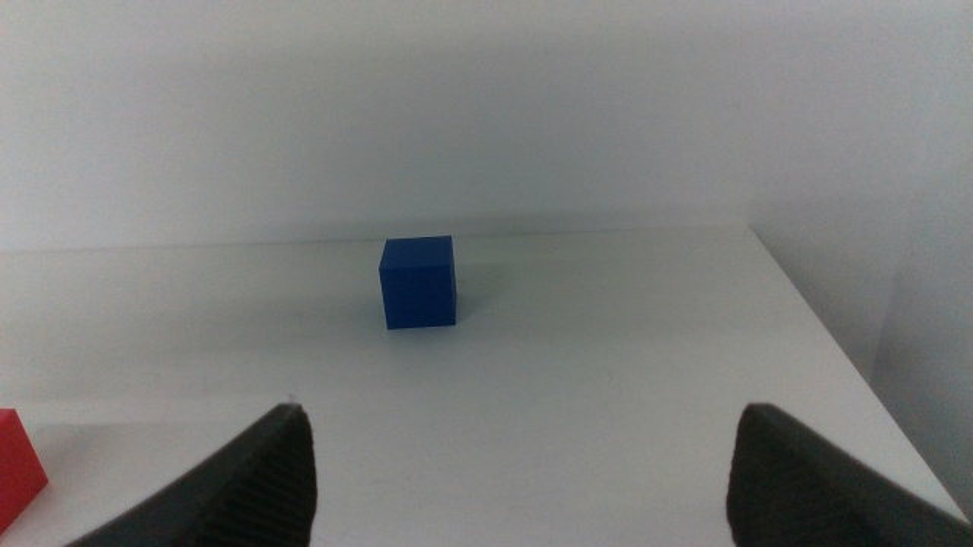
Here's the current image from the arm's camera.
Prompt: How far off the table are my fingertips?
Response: 18.4 centimetres.

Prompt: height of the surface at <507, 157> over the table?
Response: 7.4 centimetres.

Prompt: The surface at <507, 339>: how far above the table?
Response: 0.0 centimetres.

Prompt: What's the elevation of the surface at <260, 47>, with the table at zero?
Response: 17.5 centimetres.

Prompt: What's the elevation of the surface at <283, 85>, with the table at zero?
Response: 14.2 centimetres.

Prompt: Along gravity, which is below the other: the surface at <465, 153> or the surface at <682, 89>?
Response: The surface at <465, 153>.

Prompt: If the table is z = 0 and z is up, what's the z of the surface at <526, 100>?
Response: 12.5 centimetres.

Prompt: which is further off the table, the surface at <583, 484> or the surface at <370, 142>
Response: The surface at <370, 142>.

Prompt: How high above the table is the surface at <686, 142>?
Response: 8.5 centimetres.

